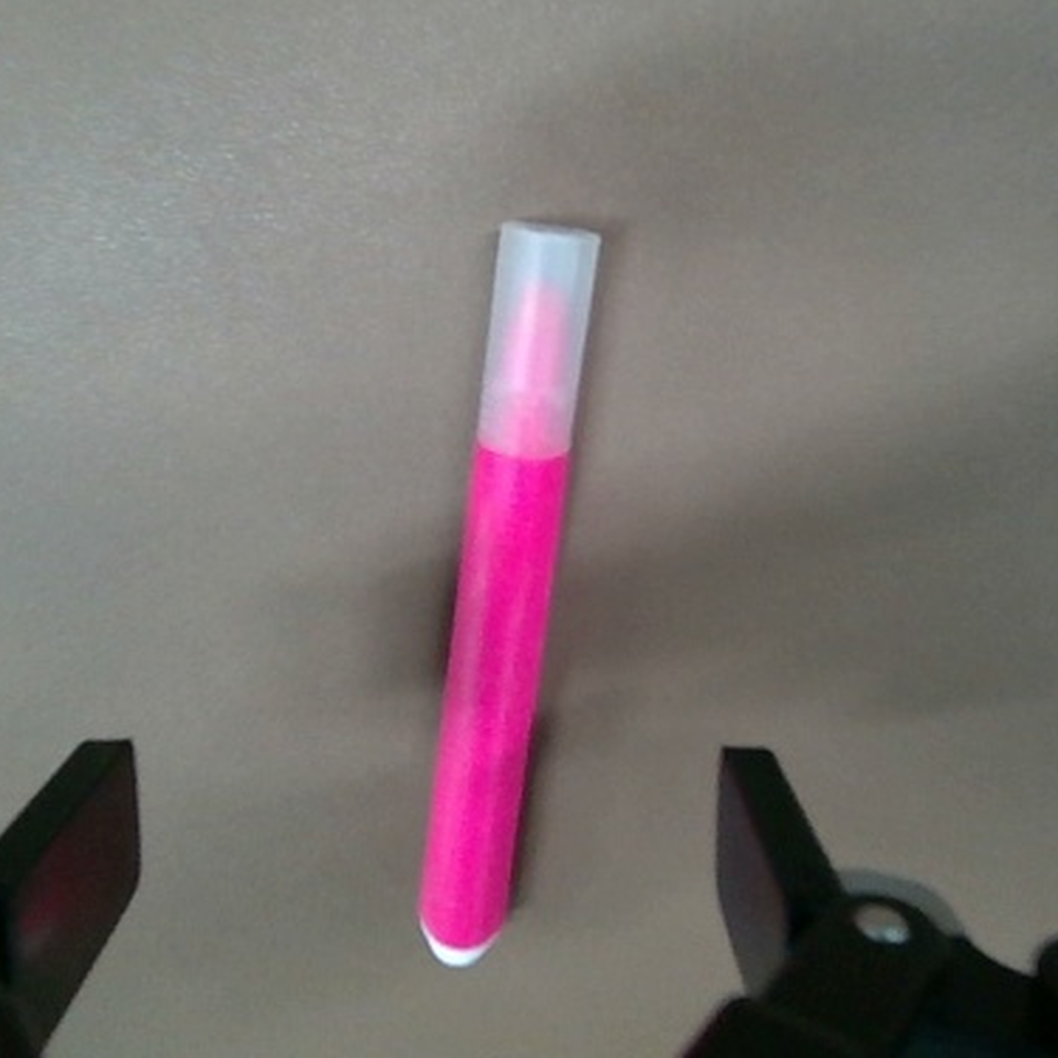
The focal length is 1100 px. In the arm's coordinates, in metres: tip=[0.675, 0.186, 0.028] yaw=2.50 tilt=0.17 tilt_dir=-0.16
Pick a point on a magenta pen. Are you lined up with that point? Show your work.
Magenta pen: at (509, 636)
Where the gripper would land: (462, 717)
Error right in the image ~ 0.009 m
Error up in the image ~ 0.015 m
Image right, in the arm's axes = (cos(yaw), sin(yaw)) = (cos(2.50), sin(2.50)) = (-0.801, 0.598)
Image up, in the arm's axes = (-sin(yaw), cos(yaw)) = (-0.598, -0.801)
Move = error right * image right + error up * image up = 0.009 * (-0.801, 0.598) + 0.015 * (-0.598, -0.801) = (-0.016, -0.007) m
Goal = tip + move = (0.675, 0.186) + (-0.016, -0.007) = (0.659, 0.179) m
Length of the move = sqrt((-0.016)**2 + (-0.007)**2) = 0.017 m
Lined up (within 0.02 m)? 0.017 < 0.02, so yes
